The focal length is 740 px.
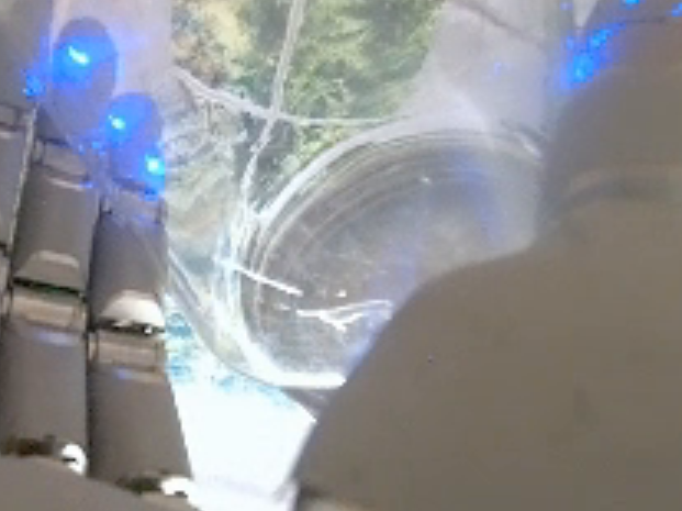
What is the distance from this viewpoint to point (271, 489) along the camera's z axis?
2.835 ft

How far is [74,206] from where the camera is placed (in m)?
0.12

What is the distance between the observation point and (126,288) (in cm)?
12.5

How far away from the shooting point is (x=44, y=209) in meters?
0.12

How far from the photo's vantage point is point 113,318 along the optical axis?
12.4 cm
